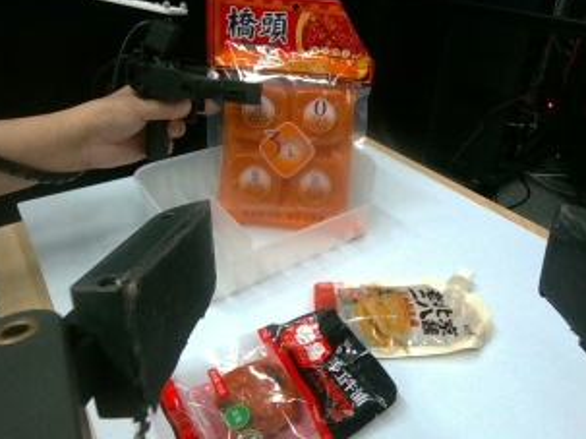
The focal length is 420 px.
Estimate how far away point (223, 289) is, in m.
0.397
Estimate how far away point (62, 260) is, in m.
0.441
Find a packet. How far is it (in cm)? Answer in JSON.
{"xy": [416, 318], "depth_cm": 37.9}
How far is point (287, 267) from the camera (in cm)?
44.6
